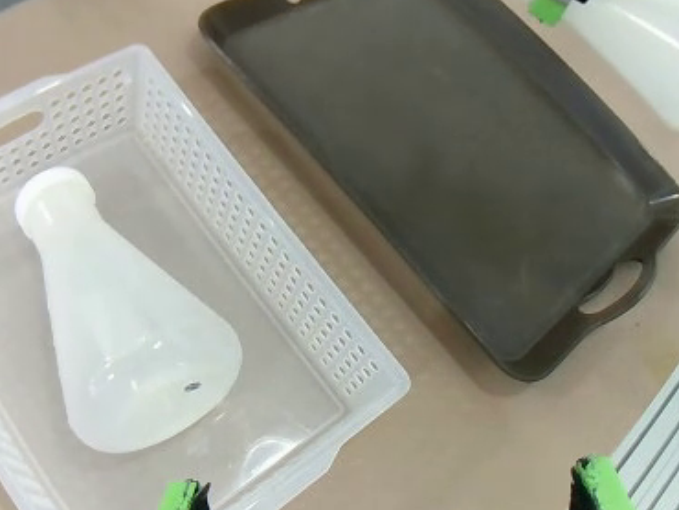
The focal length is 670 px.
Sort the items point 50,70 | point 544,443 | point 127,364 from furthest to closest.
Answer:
1. point 50,70
2. point 544,443
3. point 127,364

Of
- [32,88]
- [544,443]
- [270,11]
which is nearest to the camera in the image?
[32,88]

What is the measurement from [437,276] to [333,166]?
4.37 inches

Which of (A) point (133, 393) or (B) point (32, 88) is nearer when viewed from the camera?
(A) point (133, 393)

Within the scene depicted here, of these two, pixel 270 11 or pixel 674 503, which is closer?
pixel 270 11

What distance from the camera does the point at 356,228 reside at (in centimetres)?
49.0

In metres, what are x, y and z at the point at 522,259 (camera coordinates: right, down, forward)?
(0.144, 0.003, 0.512)

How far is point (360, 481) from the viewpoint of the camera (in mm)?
408

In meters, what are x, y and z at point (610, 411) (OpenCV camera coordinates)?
(0.210, 0.120, 0.477)

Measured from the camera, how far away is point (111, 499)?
0.363 m

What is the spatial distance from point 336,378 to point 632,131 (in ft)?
1.370

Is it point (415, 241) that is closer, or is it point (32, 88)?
point (32, 88)

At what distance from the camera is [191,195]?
0.456m

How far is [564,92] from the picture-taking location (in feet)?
1.963

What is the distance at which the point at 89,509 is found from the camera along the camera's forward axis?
357mm

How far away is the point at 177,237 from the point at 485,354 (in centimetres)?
23.4

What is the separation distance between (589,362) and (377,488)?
203 millimetres

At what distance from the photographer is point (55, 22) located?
19.89 inches

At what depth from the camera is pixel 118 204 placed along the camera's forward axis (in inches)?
17.59

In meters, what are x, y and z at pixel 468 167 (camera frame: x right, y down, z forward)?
(0.106, -0.072, 0.538)

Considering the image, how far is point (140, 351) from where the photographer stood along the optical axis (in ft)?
1.043

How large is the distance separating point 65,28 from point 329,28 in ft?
0.753

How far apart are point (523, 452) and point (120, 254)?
11.90 inches
